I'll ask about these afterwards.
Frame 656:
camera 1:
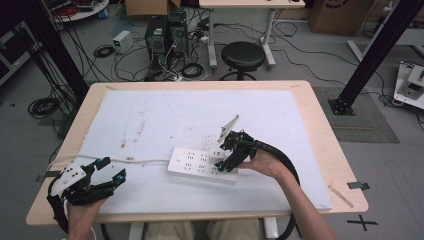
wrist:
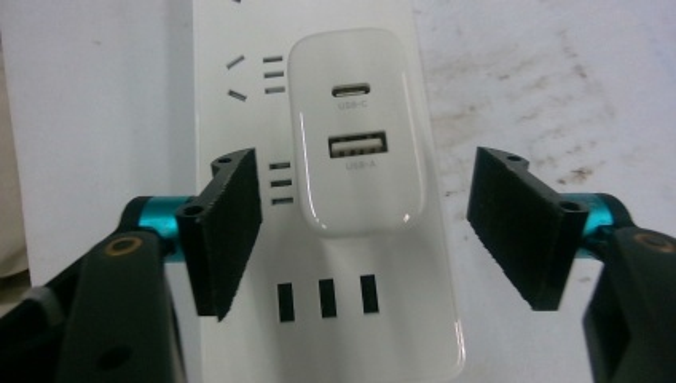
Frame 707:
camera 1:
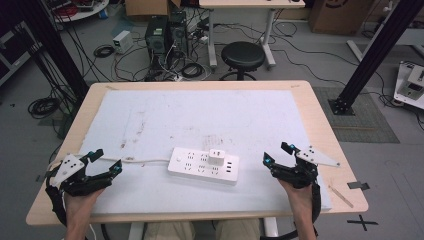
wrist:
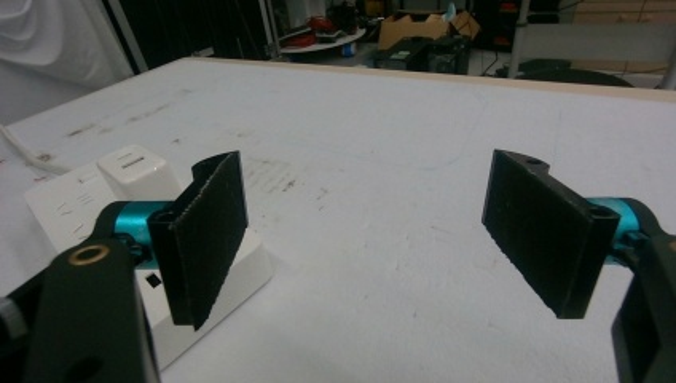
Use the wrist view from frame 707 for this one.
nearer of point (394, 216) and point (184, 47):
point (394, 216)
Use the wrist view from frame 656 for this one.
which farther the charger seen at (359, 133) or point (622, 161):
point (622, 161)
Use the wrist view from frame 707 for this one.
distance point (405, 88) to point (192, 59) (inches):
18.5
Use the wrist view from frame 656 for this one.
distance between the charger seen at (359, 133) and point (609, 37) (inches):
5.4
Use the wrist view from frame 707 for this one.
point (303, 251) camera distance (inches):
9.1
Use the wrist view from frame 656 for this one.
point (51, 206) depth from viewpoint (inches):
6.0
